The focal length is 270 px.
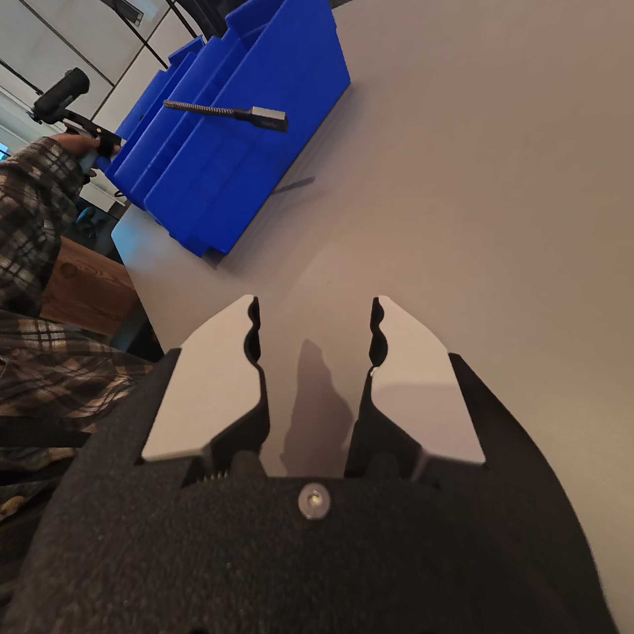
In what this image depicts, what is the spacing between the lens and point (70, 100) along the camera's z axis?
0.519 metres

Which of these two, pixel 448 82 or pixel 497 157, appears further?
pixel 448 82

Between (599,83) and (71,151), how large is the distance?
723 millimetres

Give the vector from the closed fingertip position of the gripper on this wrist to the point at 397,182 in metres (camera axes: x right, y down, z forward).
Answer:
(0.068, -0.105, 0.082)

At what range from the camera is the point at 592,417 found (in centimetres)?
11.4

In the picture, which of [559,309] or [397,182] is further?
[397,182]

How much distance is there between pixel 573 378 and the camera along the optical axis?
0.401ft

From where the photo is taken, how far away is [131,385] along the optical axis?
1.034 feet

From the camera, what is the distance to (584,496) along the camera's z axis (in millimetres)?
107

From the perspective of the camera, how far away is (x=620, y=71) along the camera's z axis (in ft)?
0.531

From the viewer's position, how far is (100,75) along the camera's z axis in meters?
3.578

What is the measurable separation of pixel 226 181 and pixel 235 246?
7.4 centimetres

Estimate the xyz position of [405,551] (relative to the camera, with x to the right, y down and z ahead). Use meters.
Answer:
(0.014, 0.038, 0.043)

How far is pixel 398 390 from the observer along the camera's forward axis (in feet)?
0.252

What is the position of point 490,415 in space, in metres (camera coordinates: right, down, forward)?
(0.046, 0.026, 0.070)

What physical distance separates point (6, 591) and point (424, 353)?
324mm

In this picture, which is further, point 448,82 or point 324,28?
point 324,28

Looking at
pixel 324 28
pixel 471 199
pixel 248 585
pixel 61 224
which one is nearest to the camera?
pixel 248 585

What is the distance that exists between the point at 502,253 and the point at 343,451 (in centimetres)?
15.4

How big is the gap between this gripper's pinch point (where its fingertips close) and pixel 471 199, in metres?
0.134

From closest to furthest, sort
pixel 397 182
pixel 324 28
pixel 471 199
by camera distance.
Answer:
pixel 471 199 < pixel 397 182 < pixel 324 28

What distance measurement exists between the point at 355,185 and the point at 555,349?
0.202 m

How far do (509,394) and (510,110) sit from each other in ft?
0.664

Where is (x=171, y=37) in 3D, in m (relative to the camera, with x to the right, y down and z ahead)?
(-2.063, -3.960, 3.764)

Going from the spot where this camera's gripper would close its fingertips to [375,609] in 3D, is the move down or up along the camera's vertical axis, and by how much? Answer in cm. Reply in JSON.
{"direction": "down", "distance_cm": 5.1}

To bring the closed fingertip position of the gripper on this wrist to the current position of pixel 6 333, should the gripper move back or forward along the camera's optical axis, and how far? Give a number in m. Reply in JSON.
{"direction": "forward", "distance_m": 0.159}

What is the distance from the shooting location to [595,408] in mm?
115
